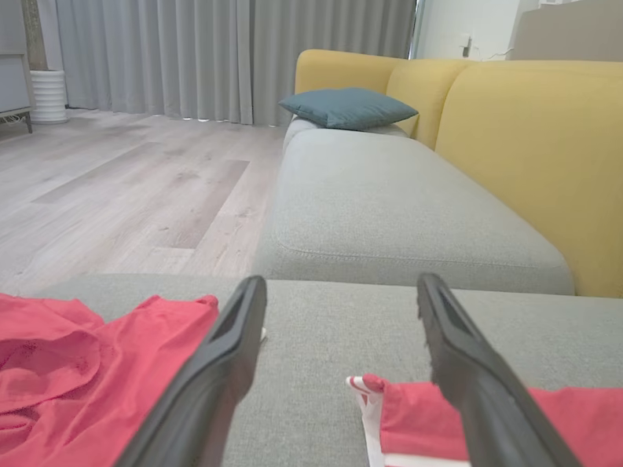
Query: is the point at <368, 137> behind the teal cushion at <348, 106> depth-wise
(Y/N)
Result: N.
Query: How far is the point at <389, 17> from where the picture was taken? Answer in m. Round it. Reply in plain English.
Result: The range from the camera to the point at <389, 17> is 3.35 metres.
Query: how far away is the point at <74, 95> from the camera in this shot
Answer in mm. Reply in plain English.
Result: The point at <74, 95> appears at a camera distance of 3607 millimetres.
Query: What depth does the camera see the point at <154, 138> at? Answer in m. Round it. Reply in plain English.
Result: Along the camera's viewing axis, the point at <154, 138> is 2.81 metres out.
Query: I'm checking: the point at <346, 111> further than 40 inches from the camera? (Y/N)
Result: Y.
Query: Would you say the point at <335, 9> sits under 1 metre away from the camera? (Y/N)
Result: N.
